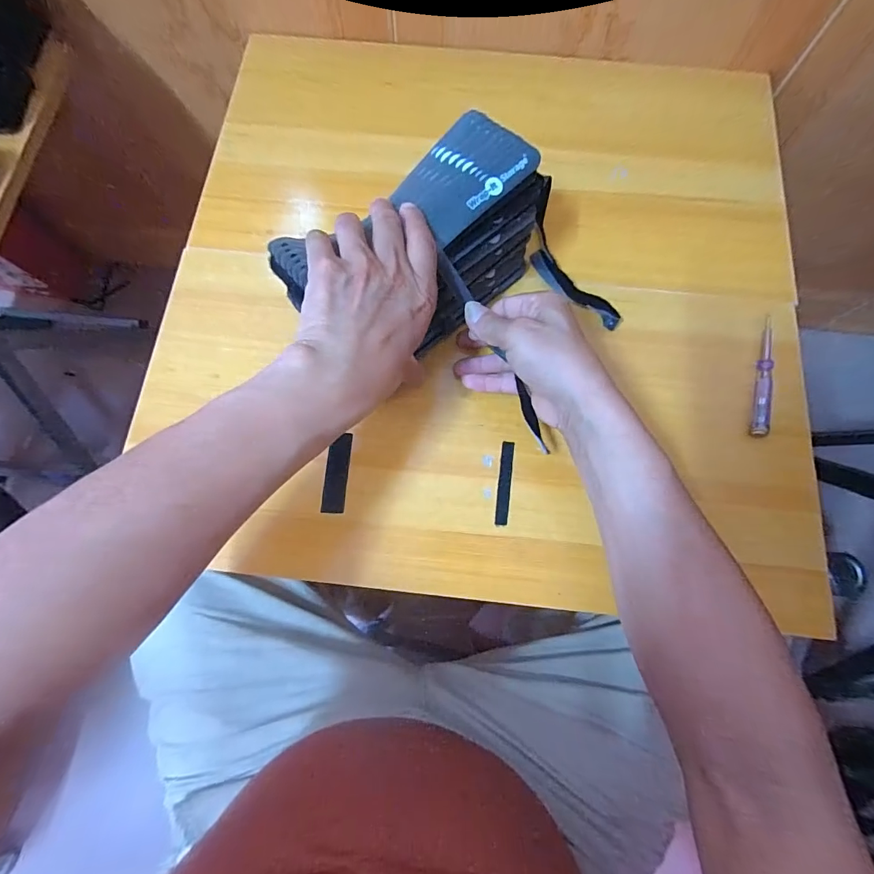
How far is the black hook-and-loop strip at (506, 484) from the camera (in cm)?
36.5
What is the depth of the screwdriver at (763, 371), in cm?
37.9
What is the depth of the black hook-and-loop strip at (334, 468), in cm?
36.6
